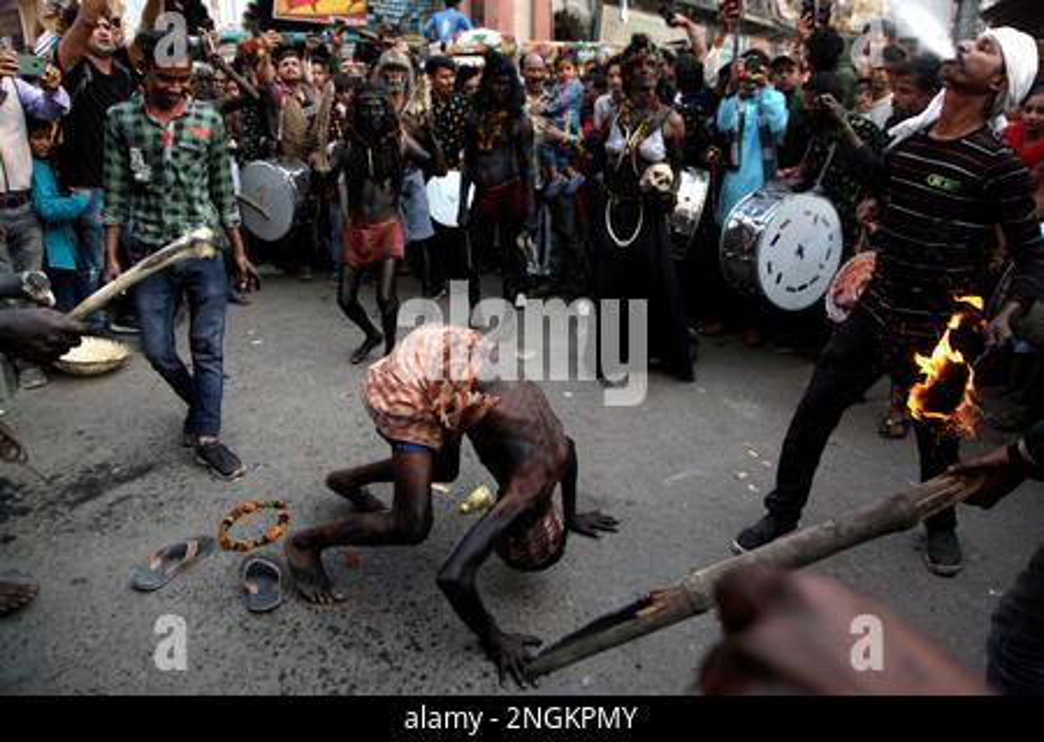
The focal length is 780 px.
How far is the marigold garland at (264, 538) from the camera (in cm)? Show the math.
Endpoints: (217, 532), (290, 517)
Actual size: about 33.2 cm
Size in pixels = sqrt((290 - 217)^2 + (532 - 517)^2) = 75 px
Depth = focal length * actual size / size in pixels = 780 * 33.2 / 75 = 345.3 cm
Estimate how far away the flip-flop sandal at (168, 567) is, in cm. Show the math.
Endpoints: (134, 590), (211, 536)
Actual size: about 39.3 cm
Size in pixels = sqrt((211 - 134)^2 + (590 - 536)^2) = 94 px
Depth = focal length * actual size / size in pixels = 780 * 39.3 / 94 = 326.1 cm
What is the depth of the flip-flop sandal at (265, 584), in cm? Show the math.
Endpoints: (262, 554), (262, 614)
Actual size: about 23.9 cm
Size in pixels = 614 - 554 = 60 px
Depth = focal length * actual size / size in pixels = 780 * 23.9 / 60 = 310.7 cm
